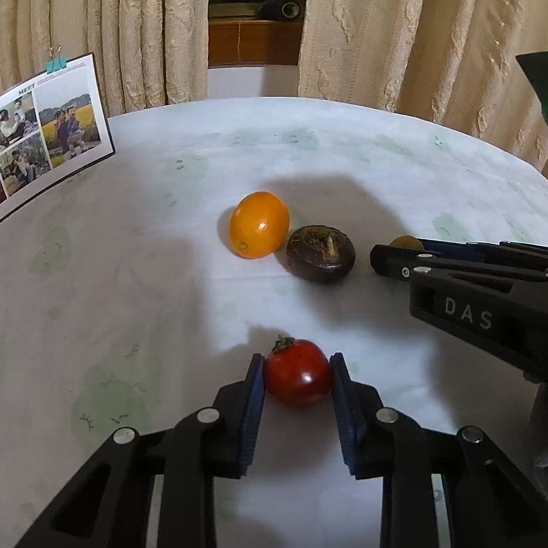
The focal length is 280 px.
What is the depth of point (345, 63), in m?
0.46
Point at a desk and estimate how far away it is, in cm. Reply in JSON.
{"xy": [115, 308], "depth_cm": 14.0}
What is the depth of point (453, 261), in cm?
10.1
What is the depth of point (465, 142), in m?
0.39
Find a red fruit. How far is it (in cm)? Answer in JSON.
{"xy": [298, 379], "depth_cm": 10.6}
